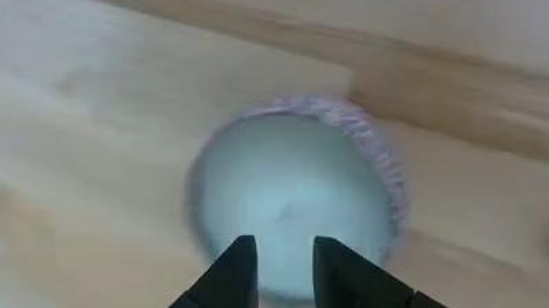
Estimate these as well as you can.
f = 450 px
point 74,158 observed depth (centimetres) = 18.4
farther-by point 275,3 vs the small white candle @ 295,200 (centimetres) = 2.1
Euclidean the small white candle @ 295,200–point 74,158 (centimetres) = 10.7
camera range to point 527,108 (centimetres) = 13.3
